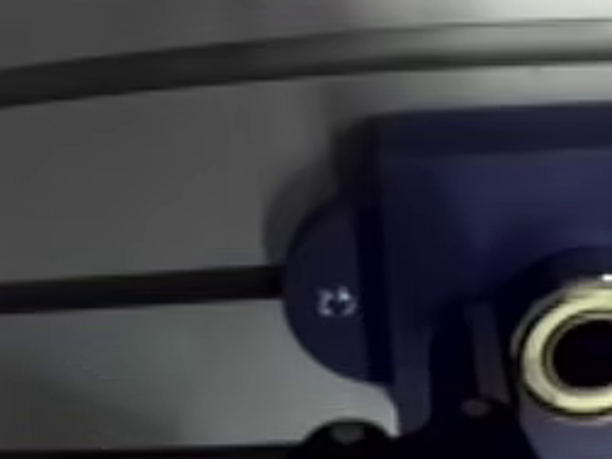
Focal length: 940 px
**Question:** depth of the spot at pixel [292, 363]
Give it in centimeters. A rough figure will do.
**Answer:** 21cm.

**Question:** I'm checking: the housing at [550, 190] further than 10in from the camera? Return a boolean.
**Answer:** False

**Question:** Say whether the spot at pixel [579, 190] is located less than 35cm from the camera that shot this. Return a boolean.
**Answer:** True

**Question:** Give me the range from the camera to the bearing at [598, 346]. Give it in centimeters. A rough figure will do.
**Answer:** 17cm.

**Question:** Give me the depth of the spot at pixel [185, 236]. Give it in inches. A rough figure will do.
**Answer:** 8in.

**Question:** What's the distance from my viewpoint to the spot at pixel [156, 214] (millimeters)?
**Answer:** 199mm.

